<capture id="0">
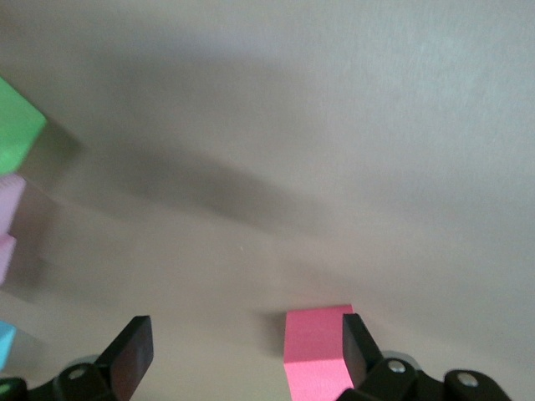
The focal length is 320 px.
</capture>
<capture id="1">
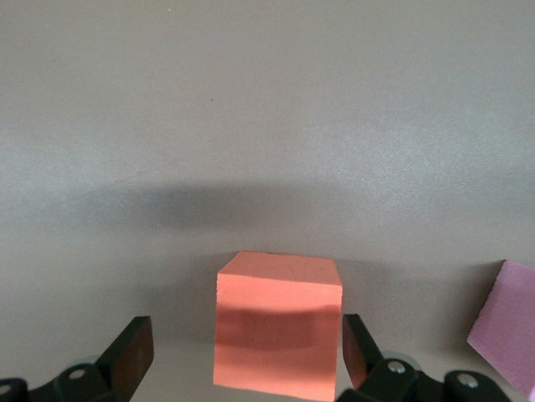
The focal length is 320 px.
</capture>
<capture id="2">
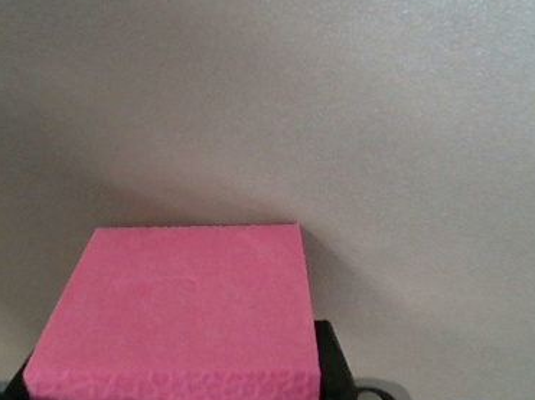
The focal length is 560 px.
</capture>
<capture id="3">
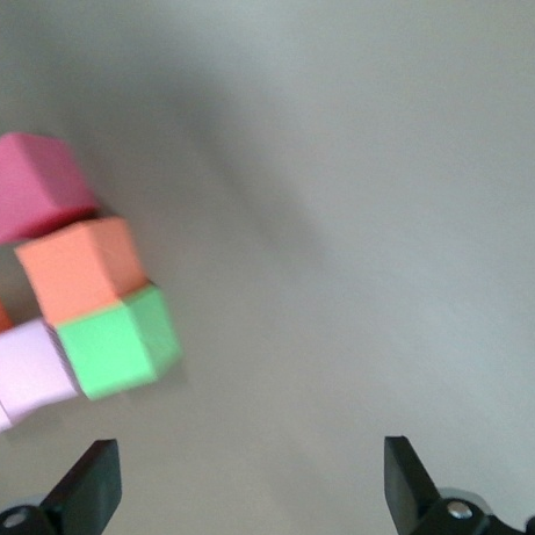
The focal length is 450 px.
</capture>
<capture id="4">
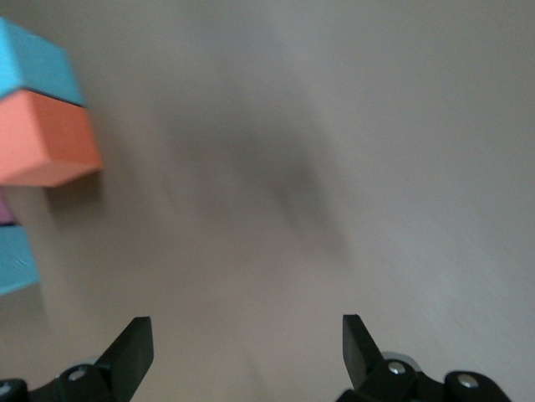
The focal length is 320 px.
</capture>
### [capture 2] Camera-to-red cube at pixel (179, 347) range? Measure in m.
0.118 m

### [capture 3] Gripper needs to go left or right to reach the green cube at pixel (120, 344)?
left

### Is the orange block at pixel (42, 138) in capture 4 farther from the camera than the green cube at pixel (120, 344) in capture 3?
no

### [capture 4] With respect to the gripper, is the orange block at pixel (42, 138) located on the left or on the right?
left

